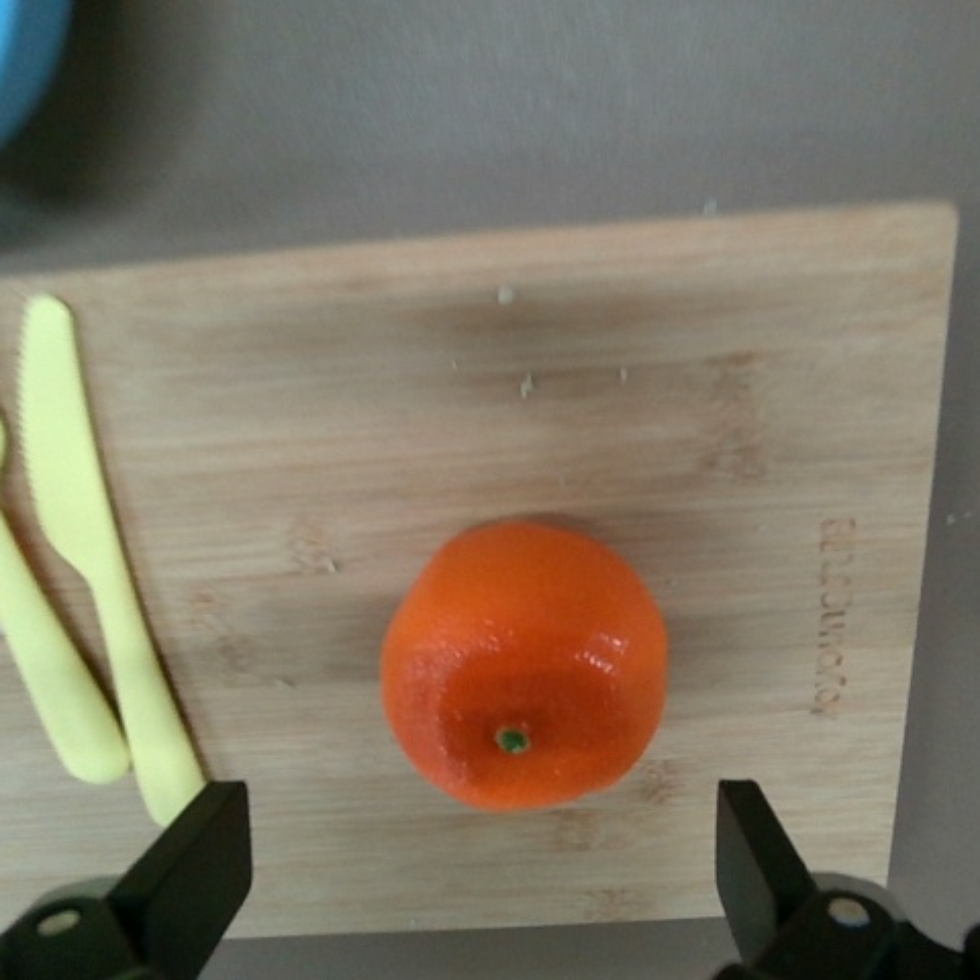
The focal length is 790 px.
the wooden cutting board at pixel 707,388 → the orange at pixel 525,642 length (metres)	0.085
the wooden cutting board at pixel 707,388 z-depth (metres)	0.212
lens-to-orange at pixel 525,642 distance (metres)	0.181
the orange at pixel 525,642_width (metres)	0.069
